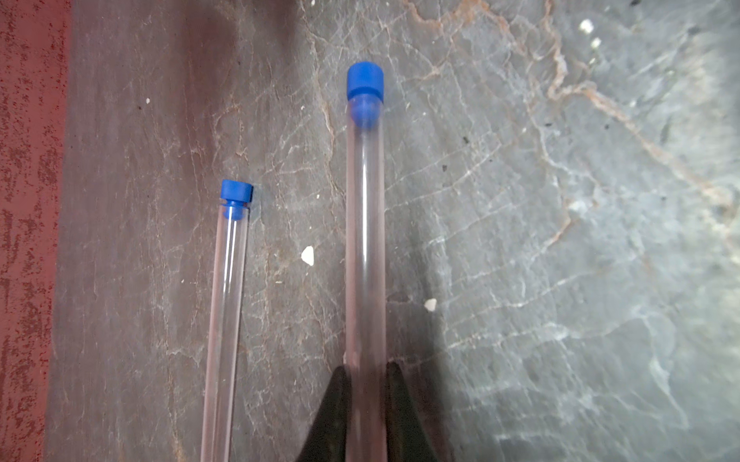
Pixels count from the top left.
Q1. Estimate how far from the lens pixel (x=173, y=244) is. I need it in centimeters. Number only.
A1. 20.0

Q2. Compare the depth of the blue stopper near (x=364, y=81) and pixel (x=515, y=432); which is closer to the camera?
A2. pixel (x=515, y=432)

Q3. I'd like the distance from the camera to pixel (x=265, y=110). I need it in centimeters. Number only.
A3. 15.4

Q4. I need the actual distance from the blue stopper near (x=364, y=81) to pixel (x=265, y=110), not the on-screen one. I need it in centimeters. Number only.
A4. 7.9

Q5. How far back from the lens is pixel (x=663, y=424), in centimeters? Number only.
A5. 6.7

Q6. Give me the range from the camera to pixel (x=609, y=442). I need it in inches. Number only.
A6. 2.8

